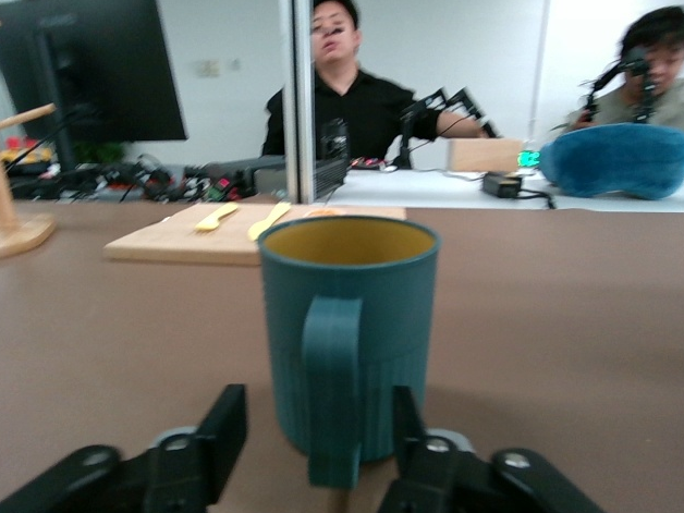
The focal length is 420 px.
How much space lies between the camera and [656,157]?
31.20 inches

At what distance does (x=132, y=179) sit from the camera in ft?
2.73

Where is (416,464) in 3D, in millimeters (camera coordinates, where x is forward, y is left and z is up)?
(105, -19, -52)

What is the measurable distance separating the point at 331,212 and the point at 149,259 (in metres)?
0.24

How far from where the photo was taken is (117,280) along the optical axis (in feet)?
1.34

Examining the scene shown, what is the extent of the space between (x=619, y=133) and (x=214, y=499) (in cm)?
95.2

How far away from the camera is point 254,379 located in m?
0.25

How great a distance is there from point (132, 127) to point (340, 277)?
104.9cm

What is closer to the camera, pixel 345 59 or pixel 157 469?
pixel 157 469

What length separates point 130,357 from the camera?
0.28m

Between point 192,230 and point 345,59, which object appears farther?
point 345,59

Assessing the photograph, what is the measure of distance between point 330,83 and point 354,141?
0.23 m

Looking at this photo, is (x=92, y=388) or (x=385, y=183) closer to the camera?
(x=92, y=388)

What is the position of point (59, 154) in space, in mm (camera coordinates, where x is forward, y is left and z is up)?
(979, 657, 238)

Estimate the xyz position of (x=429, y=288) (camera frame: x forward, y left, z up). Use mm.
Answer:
(177, -37, -13)

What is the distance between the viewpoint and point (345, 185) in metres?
1.03

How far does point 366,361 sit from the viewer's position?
167mm

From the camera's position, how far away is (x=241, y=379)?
252 mm

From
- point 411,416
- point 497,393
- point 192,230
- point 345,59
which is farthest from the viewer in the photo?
point 345,59

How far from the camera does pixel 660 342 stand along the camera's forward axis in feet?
0.95

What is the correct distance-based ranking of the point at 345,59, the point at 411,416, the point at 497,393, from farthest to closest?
1. the point at 345,59
2. the point at 497,393
3. the point at 411,416

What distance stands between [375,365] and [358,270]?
1.65 inches

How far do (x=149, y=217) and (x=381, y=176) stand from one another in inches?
25.88
